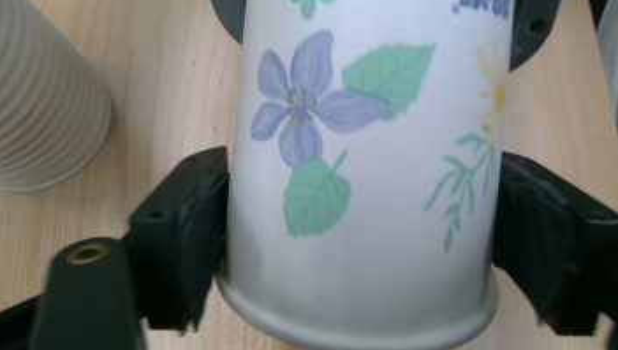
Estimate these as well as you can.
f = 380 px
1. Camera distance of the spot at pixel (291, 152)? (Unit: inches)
about 2.8 in
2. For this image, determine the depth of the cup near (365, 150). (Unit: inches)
about 2.6 in
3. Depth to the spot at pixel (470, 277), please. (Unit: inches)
about 3.0 in
